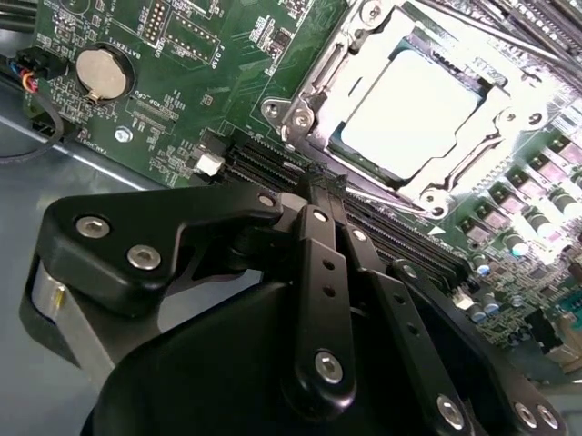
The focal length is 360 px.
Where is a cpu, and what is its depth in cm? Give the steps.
Location: (418, 101)
Endpoints: (377, 165), (446, 71)
Size in pixels = √((446 − 377)² + (165 − 71)²) = 117 px
True size ≈ 4.4 cm
Depth = focal length × true size / size in pixels = 360 × 4.4 / 117 = 13.5 cm
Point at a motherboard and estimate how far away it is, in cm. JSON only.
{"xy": [201, 82], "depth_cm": 14.9}
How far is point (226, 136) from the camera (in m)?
0.149
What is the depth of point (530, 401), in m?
0.081
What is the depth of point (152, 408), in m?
0.052
